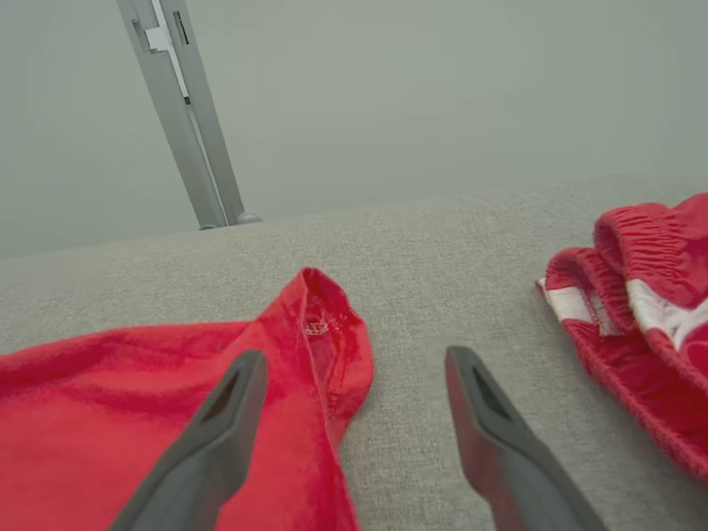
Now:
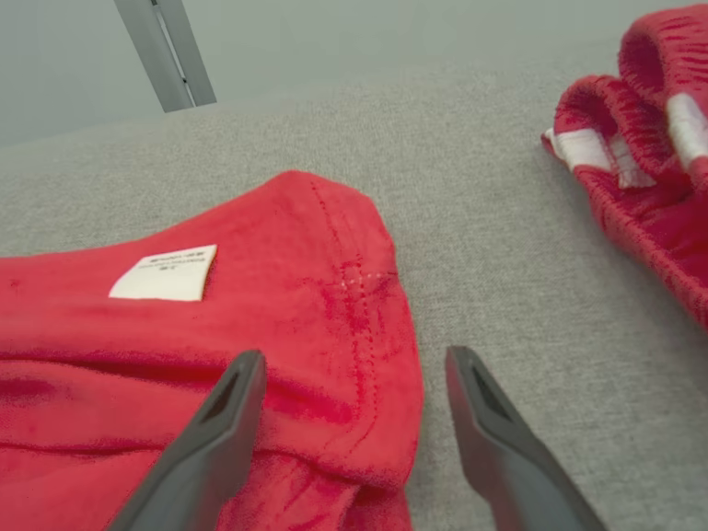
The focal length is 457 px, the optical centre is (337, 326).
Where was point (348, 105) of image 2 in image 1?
[370, 240]
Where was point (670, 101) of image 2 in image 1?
[629, 283]
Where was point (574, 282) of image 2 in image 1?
[567, 417]
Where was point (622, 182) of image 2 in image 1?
[602, 331]
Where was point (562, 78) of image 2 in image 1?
[553, 223]
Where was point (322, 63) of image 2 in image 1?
[339, 180]
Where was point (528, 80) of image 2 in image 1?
[523, 224]
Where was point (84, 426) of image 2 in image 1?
out of view
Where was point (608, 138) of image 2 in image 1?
[589, 294]
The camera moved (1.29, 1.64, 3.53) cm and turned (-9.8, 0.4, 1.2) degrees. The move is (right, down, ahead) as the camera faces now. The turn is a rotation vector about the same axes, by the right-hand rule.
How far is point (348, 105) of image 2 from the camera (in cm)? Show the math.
Same point in image 1: (370, 240)
Lens distortion: small
Corrected for the turn = (370, 240) rotated by (9.8, -0.4, -1.2) degrees = (366, 155)
Disparity in y = 155 - 105 = 50 px
Pixels from centre = 155 - 326 = -171 px
Depth = (focal length * move down - pixels from centre * move ahead) / disparity = (457 * 1.64 - (-171) * 3.53) / 50 = (749.48 - (-603.63)) / 50 = 1353.11 / 50 = 27.1 cm
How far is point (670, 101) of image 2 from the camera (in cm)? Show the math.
Same point in image 1: (629, 283)
Lens distortion: too large to triangulate
Estimated depth: about 12.1 cm
